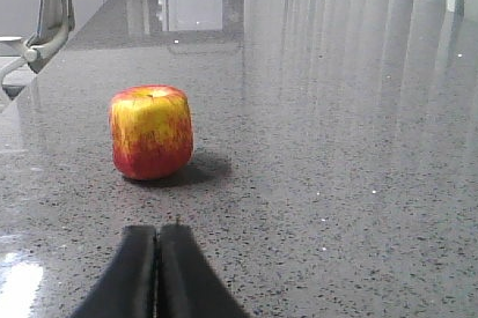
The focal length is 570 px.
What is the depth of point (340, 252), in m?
0.336
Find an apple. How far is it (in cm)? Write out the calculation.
Position in the image: (151, 113)
Edge pixels: (147, 86), (156, 178)
Apparent span = √((156 − 147)² + (178 − 86)²) = 92 px
True span ≈ 7.3 cm
Distance from the camera = focal length × true span / apparent span = 570 × 7.3 / 92 = 45.2 cm
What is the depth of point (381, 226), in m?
0.362
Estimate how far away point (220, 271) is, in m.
0.325
